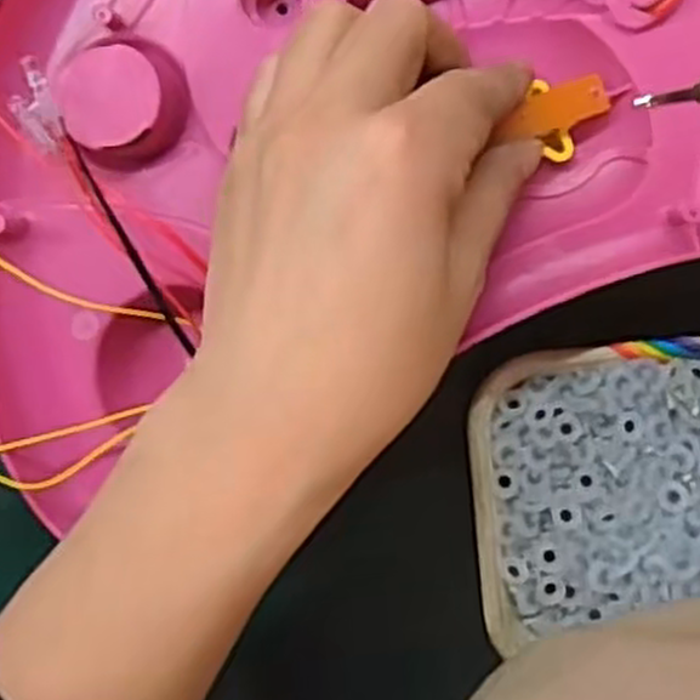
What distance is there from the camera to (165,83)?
0.300 meters

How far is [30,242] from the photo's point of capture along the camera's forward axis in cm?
30.8

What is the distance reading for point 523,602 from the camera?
12.75 inches

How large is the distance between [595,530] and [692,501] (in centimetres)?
3.2

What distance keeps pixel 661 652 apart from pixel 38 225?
225mm

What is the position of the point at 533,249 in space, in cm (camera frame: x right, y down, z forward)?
(5.7, -3.2, 29.4)

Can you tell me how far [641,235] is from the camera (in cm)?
29.2

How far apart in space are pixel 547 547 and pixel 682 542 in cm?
4.2

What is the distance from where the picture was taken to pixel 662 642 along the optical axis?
0.276 metres

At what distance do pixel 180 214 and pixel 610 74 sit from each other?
0.144 meters

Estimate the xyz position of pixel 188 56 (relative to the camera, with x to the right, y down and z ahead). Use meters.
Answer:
(-0.051, -0.093, 0.296)

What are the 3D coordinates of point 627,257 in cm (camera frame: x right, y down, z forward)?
(8.6, -2.9, 29.0)

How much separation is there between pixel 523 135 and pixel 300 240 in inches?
3.72

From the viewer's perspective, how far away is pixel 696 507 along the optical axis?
307 millimetres

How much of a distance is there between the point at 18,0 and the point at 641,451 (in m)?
0.238

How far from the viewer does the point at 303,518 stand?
0.248m

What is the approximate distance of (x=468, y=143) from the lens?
0.798 ft

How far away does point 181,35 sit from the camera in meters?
0.297
